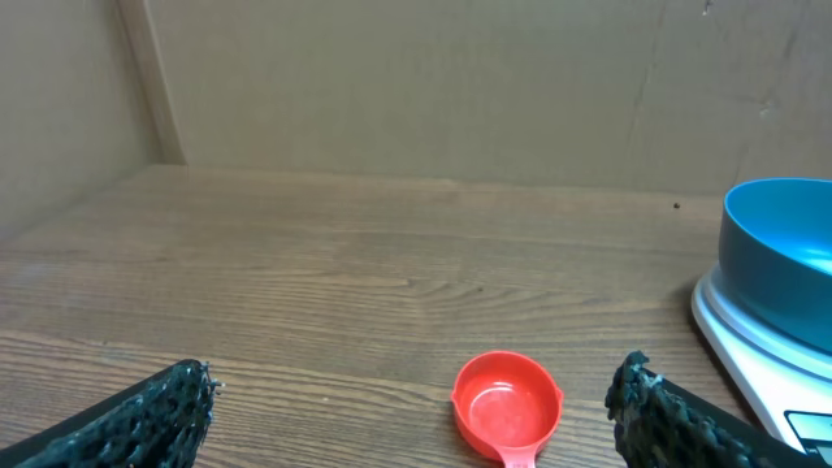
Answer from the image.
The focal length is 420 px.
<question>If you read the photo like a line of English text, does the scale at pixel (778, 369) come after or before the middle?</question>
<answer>after</answer>
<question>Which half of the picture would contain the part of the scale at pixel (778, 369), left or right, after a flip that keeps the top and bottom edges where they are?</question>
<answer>left</answer>
